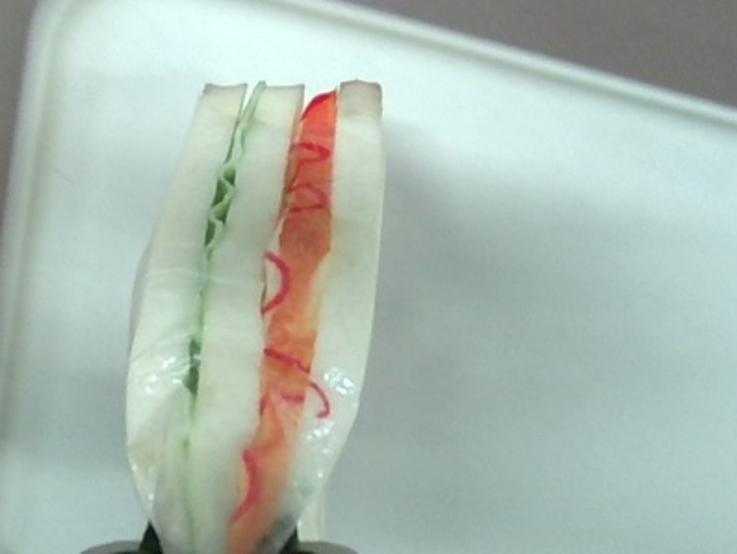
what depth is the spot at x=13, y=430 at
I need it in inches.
10.6

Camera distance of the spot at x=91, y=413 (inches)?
10.6

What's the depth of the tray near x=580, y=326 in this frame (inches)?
10.6

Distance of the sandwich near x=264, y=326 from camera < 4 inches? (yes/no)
no

